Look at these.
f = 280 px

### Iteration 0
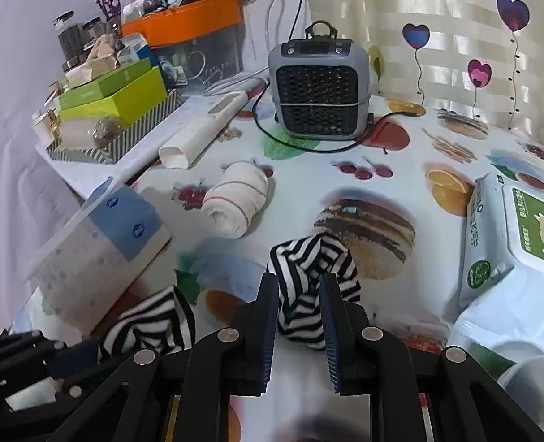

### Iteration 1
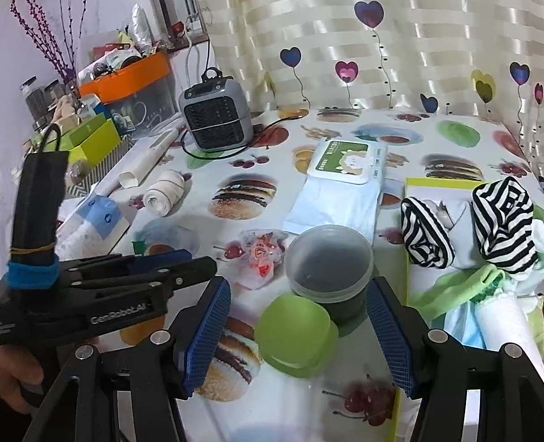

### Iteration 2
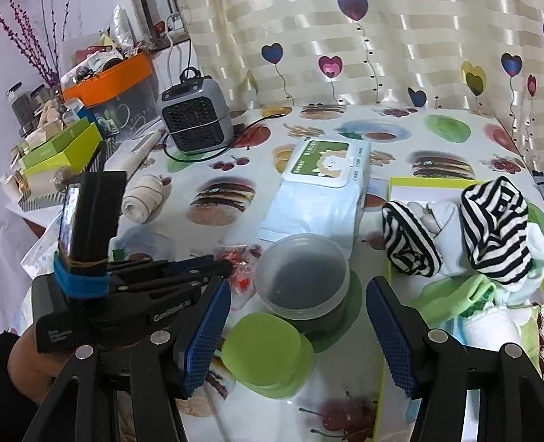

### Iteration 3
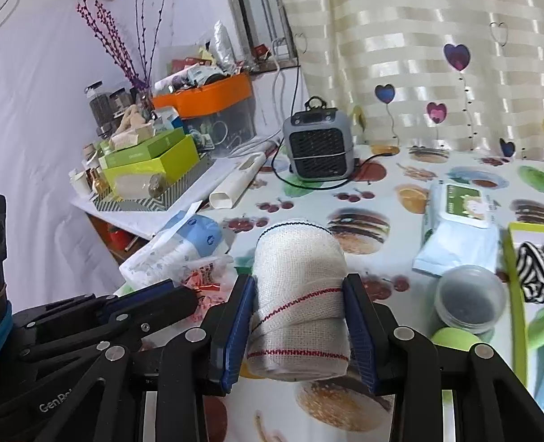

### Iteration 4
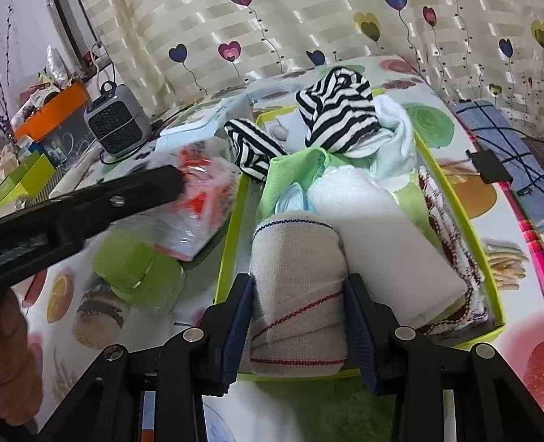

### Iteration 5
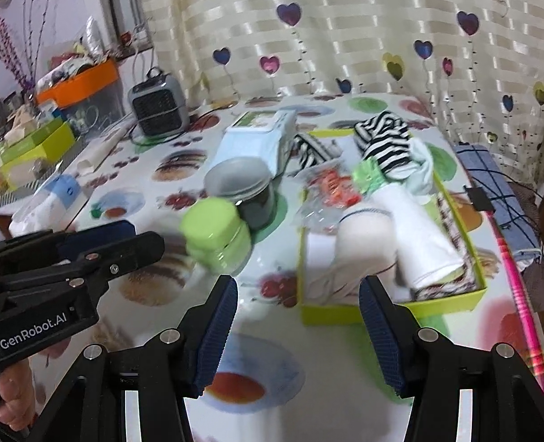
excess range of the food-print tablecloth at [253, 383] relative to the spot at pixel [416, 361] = 4.5 inches
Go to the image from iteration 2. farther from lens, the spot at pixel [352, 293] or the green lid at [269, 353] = the spot at pixel [352, 293]
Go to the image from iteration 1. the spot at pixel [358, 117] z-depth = 19.9 inches
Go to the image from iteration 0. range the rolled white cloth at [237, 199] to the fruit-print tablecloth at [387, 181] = 6.5 inches
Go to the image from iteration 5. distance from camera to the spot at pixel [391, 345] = 3.0 inches
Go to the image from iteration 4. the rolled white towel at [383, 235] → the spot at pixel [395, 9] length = 20.2 inches
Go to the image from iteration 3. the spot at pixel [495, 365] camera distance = 2.0 inches
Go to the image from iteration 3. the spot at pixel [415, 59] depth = 18.0 inches
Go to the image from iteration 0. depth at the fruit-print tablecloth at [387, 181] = 11.1 inches
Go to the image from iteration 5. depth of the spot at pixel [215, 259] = 9.3 inches
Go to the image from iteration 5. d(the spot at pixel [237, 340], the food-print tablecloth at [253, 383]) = 1.6 inches
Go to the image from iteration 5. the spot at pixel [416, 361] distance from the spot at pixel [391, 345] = 0.4 inches
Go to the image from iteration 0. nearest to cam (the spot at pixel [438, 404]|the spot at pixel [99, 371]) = the spot at pixel [438, 404]
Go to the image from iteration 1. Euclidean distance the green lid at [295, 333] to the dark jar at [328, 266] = 2.3 inches
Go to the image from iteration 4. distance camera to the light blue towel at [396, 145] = 6.8 inches
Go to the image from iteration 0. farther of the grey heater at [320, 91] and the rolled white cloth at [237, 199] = the grey heater
